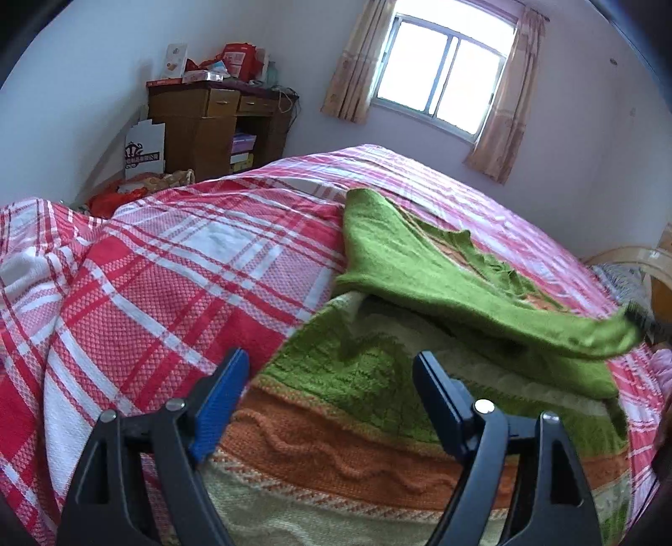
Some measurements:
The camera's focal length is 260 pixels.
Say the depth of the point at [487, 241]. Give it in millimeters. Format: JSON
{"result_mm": 401}

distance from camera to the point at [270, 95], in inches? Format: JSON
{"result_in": 57.3}

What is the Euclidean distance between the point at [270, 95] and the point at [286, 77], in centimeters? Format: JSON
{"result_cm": 52.6}

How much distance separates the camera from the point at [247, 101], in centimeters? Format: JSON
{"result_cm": 129.5}

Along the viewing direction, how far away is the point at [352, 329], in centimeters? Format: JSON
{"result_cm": 12.7}

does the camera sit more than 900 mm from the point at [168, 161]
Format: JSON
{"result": true}

